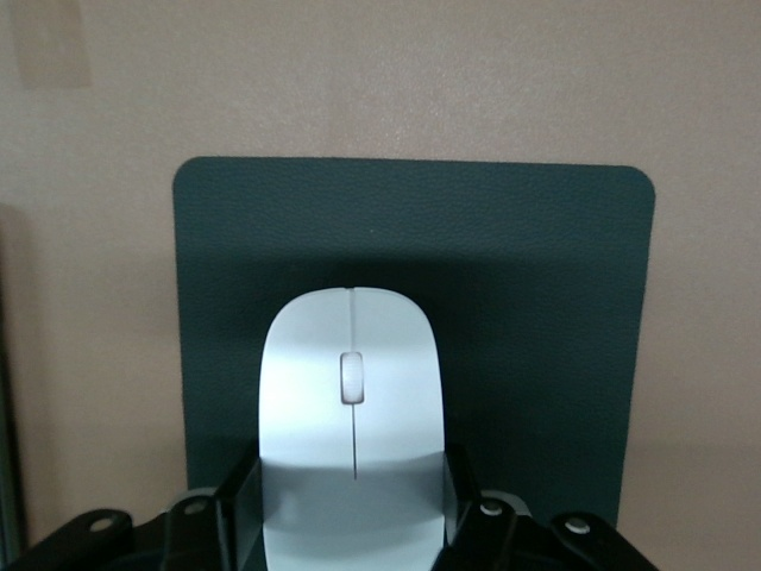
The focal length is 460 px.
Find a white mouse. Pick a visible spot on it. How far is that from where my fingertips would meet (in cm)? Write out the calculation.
Where the fingertips would meet: at (355, 465), depth ≈ 16.4 cm
White mouse: at (352, 413), depth ≈ 14.3 cm
Ahead = object depth - fingertip depth = 14.3 - 16.4 = -2.1 cm
Right of the fingertips ≈ 0.0 cm
Down from the fingertips ≈ -2.4 cm
Distance = √(ahead² + right² + down²) = √((-2.1)² + 0.0² + (-2.4)²) = 3.2 cm
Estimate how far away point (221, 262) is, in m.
0.160
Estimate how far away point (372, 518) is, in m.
0.145
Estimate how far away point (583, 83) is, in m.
0.150
